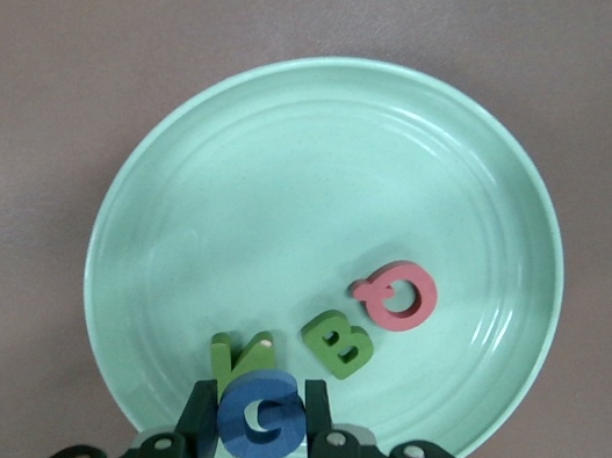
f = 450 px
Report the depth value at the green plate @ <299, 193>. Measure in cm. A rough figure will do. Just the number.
19

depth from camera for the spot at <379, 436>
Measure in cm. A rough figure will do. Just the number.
22

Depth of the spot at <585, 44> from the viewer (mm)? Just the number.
193

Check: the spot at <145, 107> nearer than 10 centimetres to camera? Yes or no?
No.

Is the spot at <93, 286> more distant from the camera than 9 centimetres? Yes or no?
Yes.

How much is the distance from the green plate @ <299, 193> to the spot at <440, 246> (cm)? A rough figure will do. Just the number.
7

